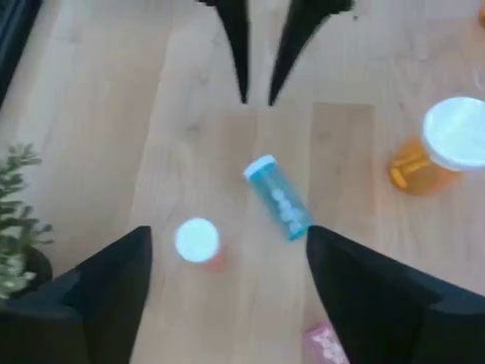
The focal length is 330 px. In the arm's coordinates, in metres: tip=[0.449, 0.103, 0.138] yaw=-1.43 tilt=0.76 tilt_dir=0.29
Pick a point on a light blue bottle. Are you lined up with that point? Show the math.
Light blue bottle: pixel (263, 173)
Going straight down, the gripper lands at: (244, 284)
Error right in the picture ≈ 0.019 m
Error up in the picture ≈ 0.075 m
Picture right, in the arm's axes = (cos(yaw), sin(yaw)) = (cos(-1.43), sin(-1.43)) = (0.140, -0.990)
Picture up, in the arm's axes = (-sin(yaw), cos(yaw)) = (0.990, 0.140)
Move = error right · picture right + error up · picture up = 0.019 · (0.140, -0.990) + 0.075 · (0.990, 0.140) = (0.077, -0.008) m
New position = tip + move = (0.449, 0.103) + (0.077, -0.008) = (0.526, 0.095) m
Length of the move = √(0.077² + (-0.008)²) = 0.077 m
Lined up (within 0.02 m)? 0.077 ≥ 0.02, so no
